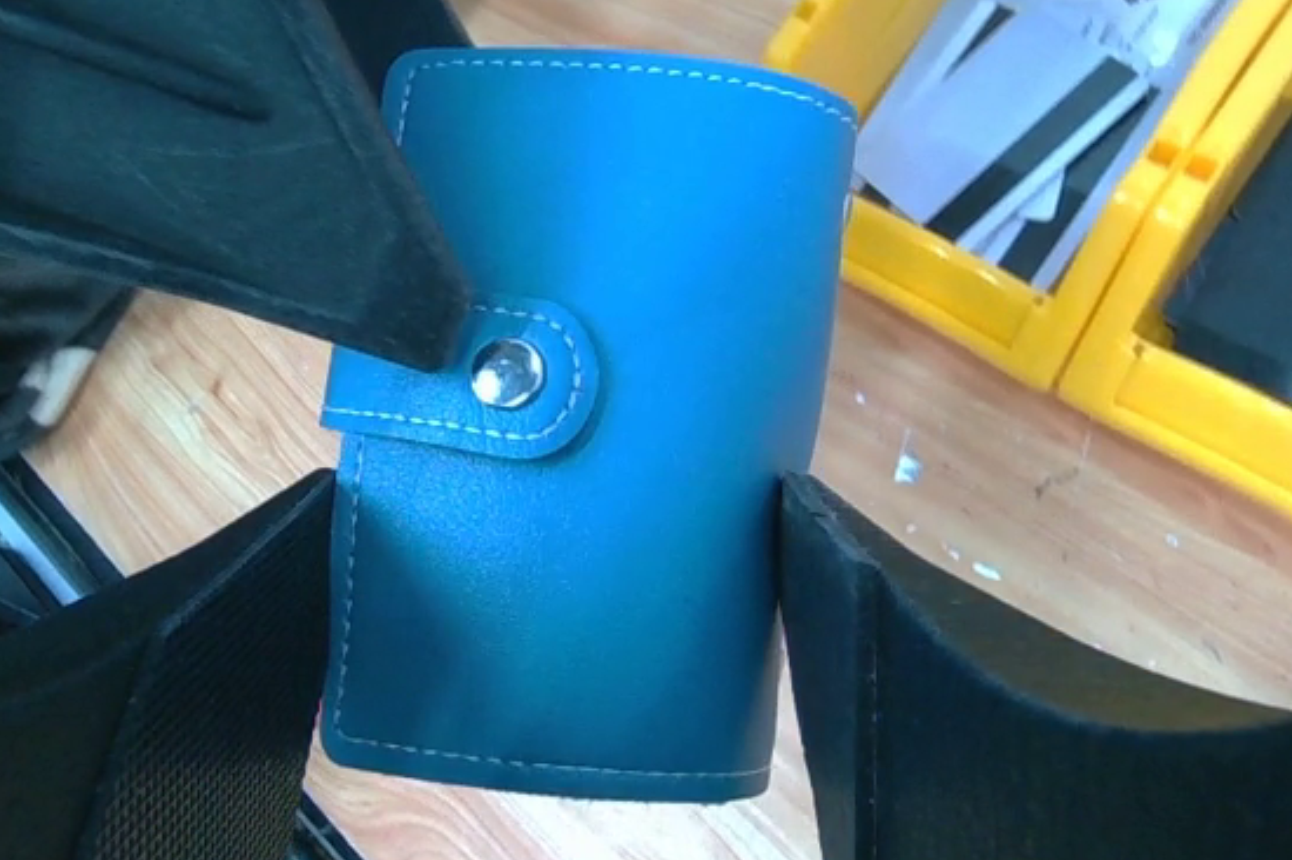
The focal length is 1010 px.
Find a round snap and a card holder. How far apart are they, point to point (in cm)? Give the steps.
Round snap: pixel (506, 379), depth ≈ 12.7 cm
Card holder: pixel (553, 645), depth ≈ 12.7 cm
Gap across the image ≈ 3.4 cm
Depth gap = 12.7 - 12.7 = 0.0 cm
Total distance = √(gap across the image² + depth gap²) = √(3.4² + 0.0²) = 3.4 cm
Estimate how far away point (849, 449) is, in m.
0.345
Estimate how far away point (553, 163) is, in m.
0.132
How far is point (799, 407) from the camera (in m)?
0.143
